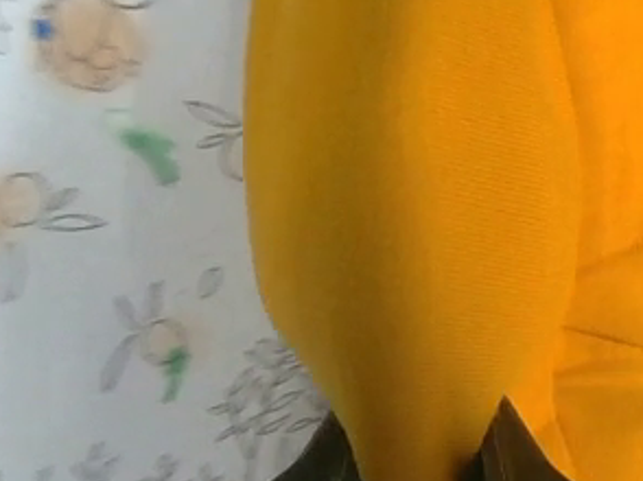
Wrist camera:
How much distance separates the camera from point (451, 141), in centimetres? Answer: It's about 11.4 centimetres away.
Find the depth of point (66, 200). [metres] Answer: Close to 0.168 metres.
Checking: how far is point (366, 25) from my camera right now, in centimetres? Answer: I'd estimate 11.4 centimetres.
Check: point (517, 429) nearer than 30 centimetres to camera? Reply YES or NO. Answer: YES.
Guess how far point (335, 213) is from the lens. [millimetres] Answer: Around 115 millimetres.
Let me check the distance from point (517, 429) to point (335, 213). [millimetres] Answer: I get 40 millimetres.
